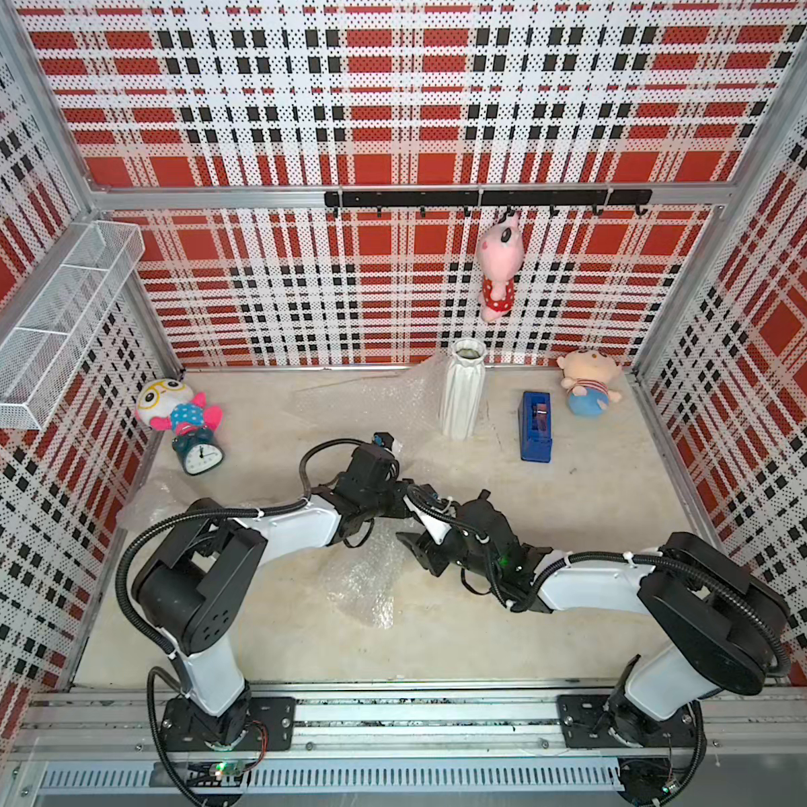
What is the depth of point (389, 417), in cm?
110.5
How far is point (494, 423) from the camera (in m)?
1.132
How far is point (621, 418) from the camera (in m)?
1.131
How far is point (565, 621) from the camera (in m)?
0.854
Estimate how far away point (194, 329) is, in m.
1.181
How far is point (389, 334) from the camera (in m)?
1.230
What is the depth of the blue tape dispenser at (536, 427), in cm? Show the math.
Opposite edges: (536, 393), (536, 461)
True size ≈ 15.4 cm
Size in pixels = 461 - 393 = 68 px
Focal length ≈ 490 px
Depth = focal length × true size / size in pixels = 490 × 15.4 / 68 = 111.0 cm
